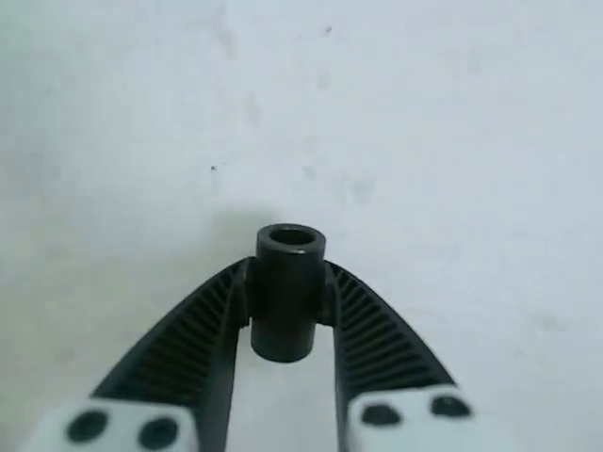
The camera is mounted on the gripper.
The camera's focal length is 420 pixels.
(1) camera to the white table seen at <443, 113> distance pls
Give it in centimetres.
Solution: From the lens, the white table seen at <443, 113> is about 14.8 cm away.
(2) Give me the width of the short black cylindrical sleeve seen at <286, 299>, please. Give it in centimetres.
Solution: The true width of the short black cylindrical sleeve seen at <286, 299> is 2.2 cm.
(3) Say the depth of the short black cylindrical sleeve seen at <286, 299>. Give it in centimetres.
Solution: The z-distance from the camera to the short black cylindrical sleeve seen at <286, 299> is 12.3 cm.
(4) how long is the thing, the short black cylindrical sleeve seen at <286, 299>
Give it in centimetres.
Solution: Physically, the short black cylindrical sleeve seen at <286, 299> is about 4.2 cm in length.
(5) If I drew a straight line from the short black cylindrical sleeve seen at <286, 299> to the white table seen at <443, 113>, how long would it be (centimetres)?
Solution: Going straight from the short black cylindrical sleeve seen at <286, 299> to the white table seen at <443, 113> covers 8.4 cm.
